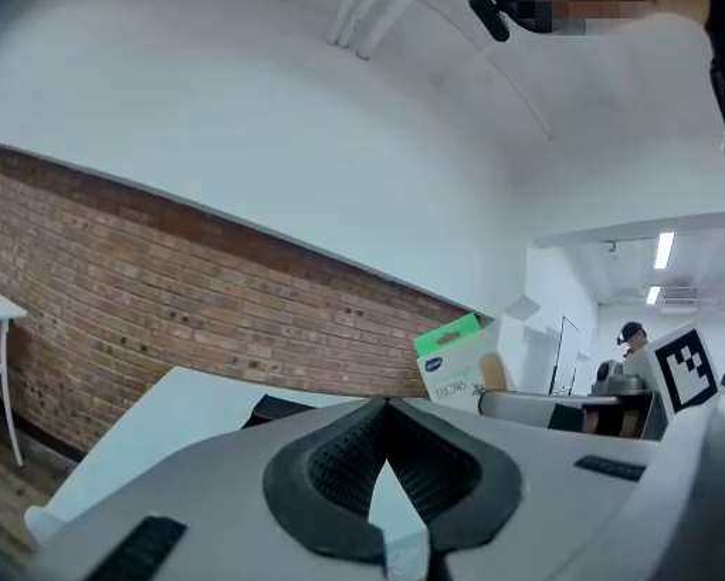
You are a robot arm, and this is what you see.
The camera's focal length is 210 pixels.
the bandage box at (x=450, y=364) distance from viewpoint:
0.172 m
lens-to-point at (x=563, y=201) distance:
1.224 m
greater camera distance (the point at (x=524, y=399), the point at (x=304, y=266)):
the point at (x=304, y=266)
